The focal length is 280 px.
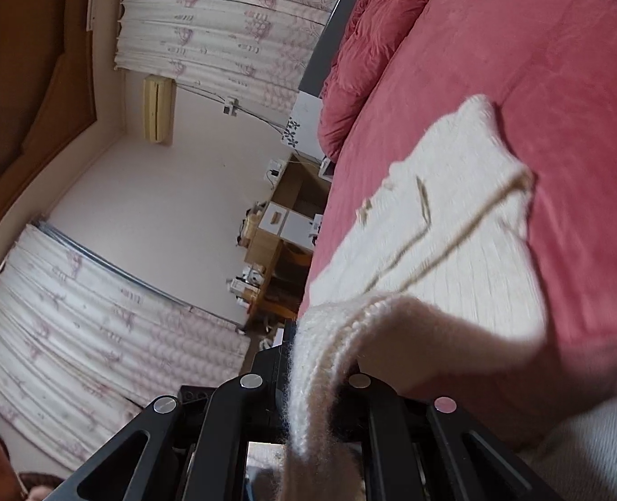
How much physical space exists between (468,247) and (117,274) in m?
2.187

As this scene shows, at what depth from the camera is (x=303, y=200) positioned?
269.5cm

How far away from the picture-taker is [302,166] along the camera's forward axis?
8.098ft

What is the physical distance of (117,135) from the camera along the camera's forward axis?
2529 mm

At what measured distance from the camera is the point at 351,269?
0.477m

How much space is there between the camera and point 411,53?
644 mm

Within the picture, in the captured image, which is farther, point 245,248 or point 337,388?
point 245,248

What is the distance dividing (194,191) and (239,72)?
121.3cm

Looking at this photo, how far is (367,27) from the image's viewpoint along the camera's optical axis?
0.969 m

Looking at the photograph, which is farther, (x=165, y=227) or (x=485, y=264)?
(x=165, y=227)

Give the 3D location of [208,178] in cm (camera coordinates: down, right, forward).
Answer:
(-73.5, -101.2, 262.0)

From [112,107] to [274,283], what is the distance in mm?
2636

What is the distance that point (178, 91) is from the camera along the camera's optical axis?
213.2 centimetres

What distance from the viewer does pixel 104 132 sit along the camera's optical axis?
226.1cm

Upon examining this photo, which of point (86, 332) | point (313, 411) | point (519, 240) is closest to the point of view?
point (313, 411)

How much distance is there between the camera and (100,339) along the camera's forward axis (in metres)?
1.458

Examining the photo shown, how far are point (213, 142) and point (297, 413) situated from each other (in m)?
2.898

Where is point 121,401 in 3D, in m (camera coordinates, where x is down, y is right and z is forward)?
(0.985, -1.236, 1.317)

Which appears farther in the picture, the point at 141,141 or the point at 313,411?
the point at 141,141

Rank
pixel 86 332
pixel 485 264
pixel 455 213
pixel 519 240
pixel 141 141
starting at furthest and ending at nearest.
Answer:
pixel 141 141 → pixel 86 332 → pixel 455 213 → pixel 485 264 → pixel 519 240

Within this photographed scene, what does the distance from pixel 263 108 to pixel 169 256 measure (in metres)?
1.476

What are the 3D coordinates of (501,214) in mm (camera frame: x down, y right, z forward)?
(-31, 158, 186)

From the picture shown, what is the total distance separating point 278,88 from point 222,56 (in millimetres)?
546
